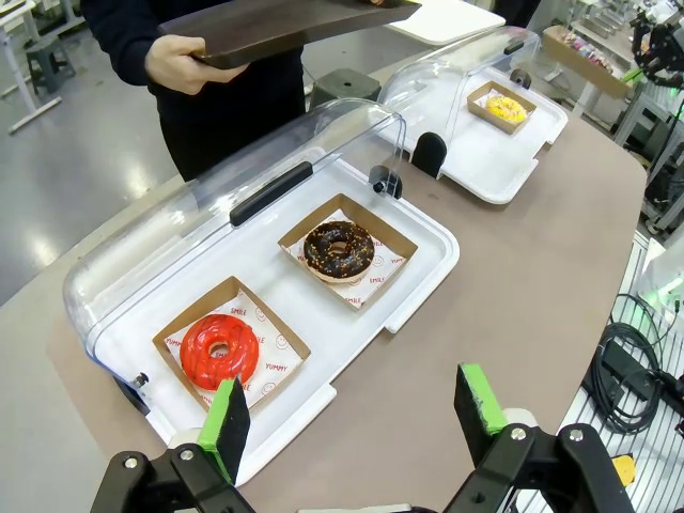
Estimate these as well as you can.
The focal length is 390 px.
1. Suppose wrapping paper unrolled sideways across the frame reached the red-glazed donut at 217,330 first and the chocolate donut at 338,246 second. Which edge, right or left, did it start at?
Left
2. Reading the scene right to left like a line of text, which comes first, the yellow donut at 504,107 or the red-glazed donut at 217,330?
The yellow donut
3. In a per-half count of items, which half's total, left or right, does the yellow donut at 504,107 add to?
Right
